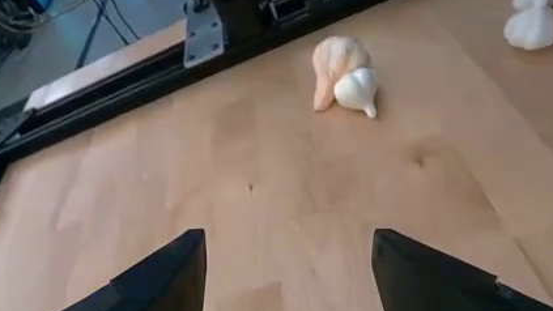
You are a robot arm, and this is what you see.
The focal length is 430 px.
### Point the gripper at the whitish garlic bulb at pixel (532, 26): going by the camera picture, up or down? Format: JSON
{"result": "up"}

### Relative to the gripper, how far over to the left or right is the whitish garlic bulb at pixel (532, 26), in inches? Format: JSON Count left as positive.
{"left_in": -7.6}

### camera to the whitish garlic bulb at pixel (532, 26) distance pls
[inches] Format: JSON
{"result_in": 12.1}

